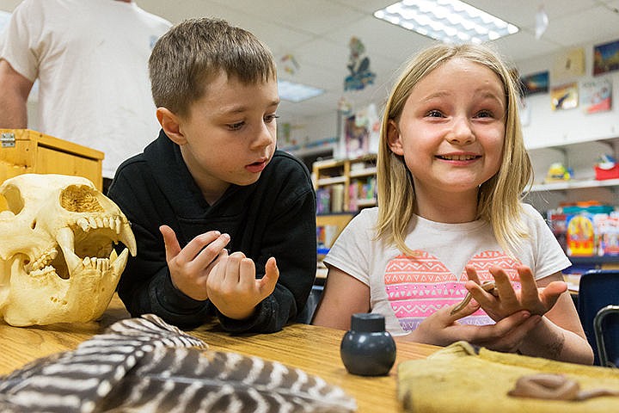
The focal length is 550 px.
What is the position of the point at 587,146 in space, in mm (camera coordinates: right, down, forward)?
(2637, -567, 5184)

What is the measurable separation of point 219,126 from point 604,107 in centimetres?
521

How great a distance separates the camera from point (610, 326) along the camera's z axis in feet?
5.07

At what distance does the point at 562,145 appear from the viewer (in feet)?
17.3

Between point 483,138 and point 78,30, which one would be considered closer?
point 483,138

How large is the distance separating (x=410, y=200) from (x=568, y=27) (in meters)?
4.37

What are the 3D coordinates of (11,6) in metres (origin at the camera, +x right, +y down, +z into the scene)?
(-2.52, -1.69, 4.62)

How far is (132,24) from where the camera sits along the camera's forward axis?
1.85 m

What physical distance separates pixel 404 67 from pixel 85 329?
34.8 inches

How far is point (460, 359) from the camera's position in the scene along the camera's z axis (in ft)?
1.70

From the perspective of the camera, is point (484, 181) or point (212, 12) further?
point (212, 12)

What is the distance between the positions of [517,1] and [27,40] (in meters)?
3.78

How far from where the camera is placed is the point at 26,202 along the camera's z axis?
35.0 inches

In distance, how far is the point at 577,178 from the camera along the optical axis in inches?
207

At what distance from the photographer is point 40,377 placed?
0.43 meters

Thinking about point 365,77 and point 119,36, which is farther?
point 365,77

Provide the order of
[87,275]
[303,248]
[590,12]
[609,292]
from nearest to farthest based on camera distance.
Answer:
[87,275]
[303,248]
[609,292]
[590,12]

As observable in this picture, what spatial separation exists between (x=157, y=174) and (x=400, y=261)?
0.54 metres

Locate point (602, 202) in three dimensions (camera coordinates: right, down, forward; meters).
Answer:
(2.63, -0.03, 4.91)

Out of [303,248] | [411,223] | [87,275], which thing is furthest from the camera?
[411,223]

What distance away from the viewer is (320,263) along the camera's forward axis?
3100 mm

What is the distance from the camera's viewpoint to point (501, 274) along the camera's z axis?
0.66 metres

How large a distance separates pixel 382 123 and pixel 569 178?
14.5ft
